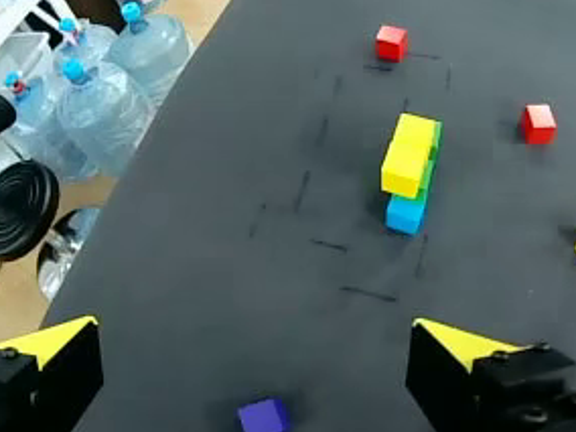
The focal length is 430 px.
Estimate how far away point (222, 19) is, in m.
0.622
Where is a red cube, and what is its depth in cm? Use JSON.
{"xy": [538, 118], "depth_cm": 36.8}
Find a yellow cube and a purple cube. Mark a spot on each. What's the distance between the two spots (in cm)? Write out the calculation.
Yellow cube: pixel (406, 161), depth ~ 31.8 cm
Purple cube: pixel (262, 418), depth ~ 29.1 cm
Offset across the image ~ 22.9 cm
Depth offset = 31.8 - 29.1 = 2.7 cm
Straight-line distance = sqrt(offset across the image**2 + depth offset**2) = sqrt(22.9**2 + 2.7**2) = 23.1 cm
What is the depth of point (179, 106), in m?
0.539
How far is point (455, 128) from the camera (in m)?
0.423
